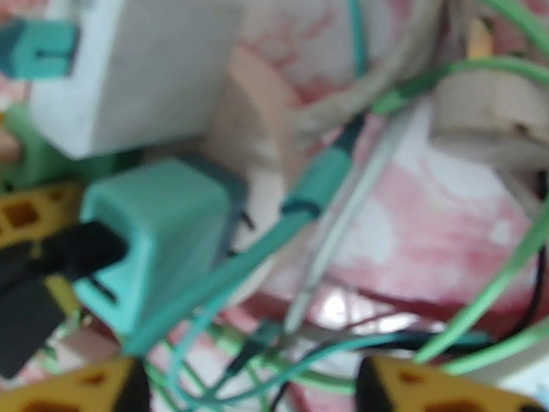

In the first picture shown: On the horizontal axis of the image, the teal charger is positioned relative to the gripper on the left.
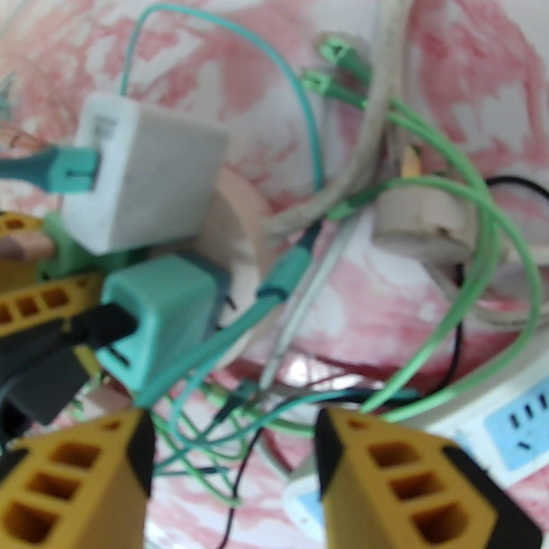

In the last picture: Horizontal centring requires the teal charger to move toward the right.
